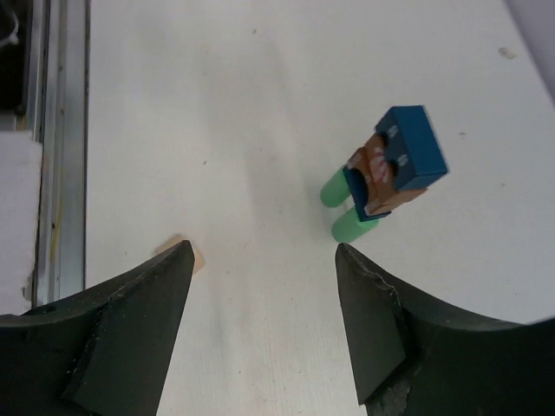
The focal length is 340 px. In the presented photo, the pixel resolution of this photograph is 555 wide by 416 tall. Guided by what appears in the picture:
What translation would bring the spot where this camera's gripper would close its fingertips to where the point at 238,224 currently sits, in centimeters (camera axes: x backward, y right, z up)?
(-21.7, -3.6, 0.5)

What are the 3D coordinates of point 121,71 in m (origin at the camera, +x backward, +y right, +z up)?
(-0.397, -0.184, 0.167)

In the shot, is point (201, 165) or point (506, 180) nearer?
point (201, 165)

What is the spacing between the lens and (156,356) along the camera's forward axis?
0.108 meters

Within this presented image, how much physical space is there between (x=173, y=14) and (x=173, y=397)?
0.450 m

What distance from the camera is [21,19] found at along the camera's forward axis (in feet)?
1.238

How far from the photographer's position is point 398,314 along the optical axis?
7.6cm

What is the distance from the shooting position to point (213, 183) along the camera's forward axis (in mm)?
375

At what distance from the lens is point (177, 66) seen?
1.365 ft

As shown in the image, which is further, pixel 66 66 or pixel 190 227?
pixel 66 66

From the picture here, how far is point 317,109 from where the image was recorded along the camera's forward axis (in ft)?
1.444

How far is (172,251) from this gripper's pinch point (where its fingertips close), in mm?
39

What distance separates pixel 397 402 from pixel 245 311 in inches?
10.75

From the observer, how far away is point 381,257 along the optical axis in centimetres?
39.0

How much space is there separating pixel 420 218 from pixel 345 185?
133 millimetres

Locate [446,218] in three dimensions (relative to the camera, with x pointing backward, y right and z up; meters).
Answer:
(-0.427, 0.213, -0.007)

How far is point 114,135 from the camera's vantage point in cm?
36.9

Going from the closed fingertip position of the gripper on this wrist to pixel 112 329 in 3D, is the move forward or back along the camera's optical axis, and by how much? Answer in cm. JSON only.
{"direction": "back", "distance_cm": 7.0}

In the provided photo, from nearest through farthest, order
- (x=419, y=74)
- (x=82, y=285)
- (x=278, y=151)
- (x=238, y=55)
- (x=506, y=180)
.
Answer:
(x=82, y=285) → (x=278, y=151) → (x=238, y=55) → (x=506, y=180) → (x=419, y=74)

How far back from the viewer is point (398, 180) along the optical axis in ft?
0.853

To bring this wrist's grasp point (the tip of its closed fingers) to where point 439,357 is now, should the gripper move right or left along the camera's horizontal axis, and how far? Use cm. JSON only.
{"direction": "right", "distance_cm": 3.3}

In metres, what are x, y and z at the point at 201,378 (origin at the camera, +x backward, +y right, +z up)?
(-0.310, -0.070, -0.152)

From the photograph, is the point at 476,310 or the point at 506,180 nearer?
the point at 476,310

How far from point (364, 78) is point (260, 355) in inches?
15.18

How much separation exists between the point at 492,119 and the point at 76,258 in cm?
57.6

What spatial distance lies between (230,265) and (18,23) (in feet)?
1.160

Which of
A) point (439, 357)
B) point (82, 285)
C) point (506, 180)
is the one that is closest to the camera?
point (439, 357)
